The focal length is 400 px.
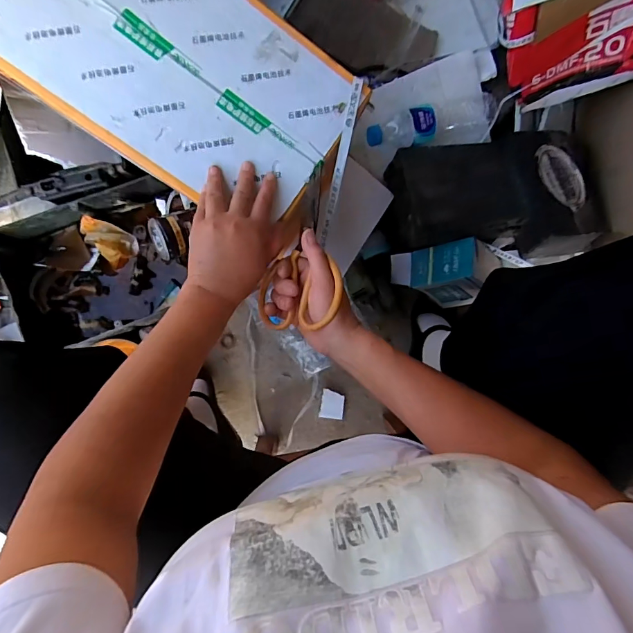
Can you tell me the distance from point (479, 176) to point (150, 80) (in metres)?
0.512

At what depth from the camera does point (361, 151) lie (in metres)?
0.742

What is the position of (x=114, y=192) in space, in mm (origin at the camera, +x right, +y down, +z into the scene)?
(-368, -225, 726)

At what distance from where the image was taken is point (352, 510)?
9.21 inches

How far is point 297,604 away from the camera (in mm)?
196

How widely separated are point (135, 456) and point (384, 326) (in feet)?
1.991

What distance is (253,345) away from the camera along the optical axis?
0.843m

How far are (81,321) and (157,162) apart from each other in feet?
1.618

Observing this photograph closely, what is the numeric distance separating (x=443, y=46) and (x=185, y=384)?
2.515ft

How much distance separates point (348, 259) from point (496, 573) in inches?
22.59

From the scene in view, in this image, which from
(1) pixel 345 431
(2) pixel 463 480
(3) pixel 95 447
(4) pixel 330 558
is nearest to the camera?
(4) pixel 330 558

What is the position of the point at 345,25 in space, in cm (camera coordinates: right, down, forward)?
(5.3, -52.4, 71.8)

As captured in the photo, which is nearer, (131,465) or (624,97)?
(131,465)

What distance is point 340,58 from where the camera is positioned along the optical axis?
0.745 metres

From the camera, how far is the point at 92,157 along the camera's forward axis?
2.430 feet

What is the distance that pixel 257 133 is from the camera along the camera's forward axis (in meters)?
0.472

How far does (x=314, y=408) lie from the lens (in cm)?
86.1

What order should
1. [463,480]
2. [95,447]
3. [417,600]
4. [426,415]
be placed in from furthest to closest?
[426,415] > [95,447] > [463,480] > [417,600]

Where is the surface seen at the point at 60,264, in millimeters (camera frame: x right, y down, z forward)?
(-499, -102, 776)

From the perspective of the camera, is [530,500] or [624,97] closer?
[530,500]

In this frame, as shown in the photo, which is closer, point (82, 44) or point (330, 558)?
point (330, 558)

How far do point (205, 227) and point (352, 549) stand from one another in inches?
13.00

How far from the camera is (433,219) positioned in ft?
2.167
